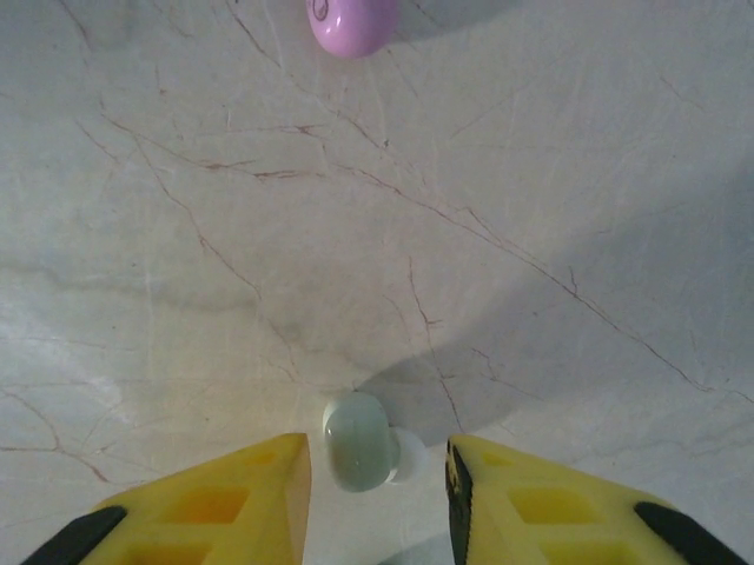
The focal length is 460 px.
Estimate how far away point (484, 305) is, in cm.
10.9
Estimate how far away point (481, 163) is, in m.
0.101
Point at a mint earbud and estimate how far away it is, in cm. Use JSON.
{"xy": [359, 441], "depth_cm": 9.6}
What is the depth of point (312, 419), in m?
0.104
